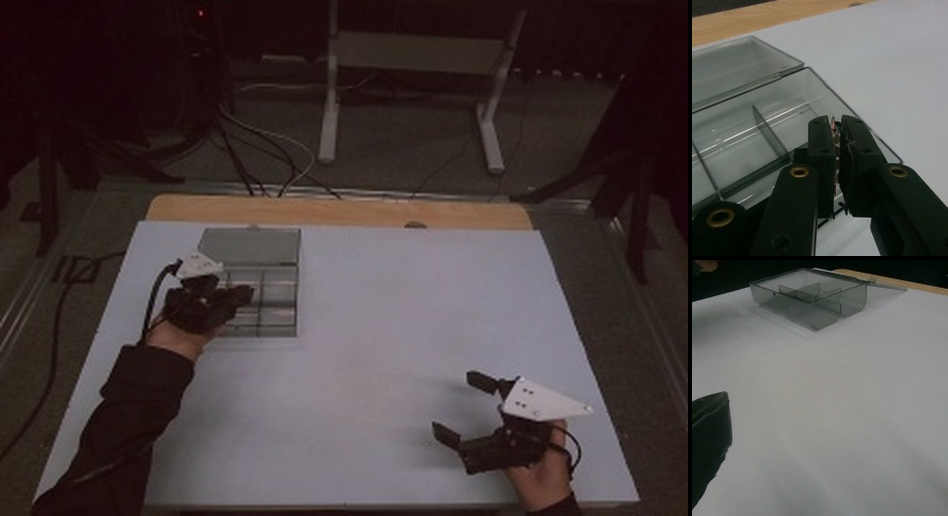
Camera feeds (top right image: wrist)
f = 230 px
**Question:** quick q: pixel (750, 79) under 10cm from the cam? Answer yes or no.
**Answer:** No.

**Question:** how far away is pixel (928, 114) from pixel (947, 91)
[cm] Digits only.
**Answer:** 5.7

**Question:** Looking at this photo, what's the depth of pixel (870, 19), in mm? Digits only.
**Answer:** 374

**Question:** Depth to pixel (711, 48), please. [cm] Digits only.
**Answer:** 27.9

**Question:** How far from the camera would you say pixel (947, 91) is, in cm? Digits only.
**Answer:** 30.0

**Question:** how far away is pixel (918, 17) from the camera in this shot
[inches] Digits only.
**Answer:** 15.8

